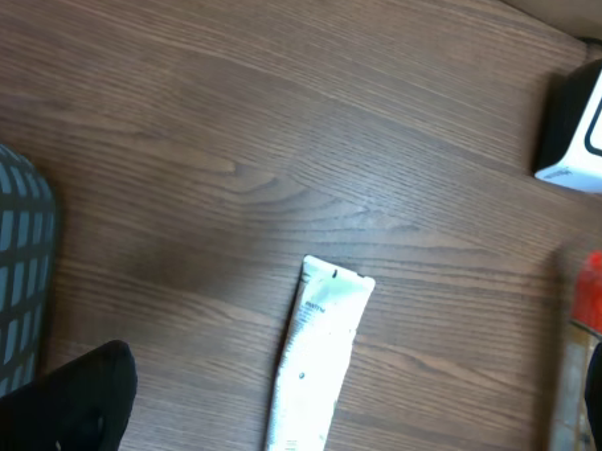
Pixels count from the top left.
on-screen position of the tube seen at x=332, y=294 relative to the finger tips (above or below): Above.
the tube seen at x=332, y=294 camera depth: 39 centimetres.
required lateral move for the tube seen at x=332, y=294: Left.
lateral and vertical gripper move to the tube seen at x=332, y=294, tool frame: Left by 2 centimetres and down by 16 centimetres.
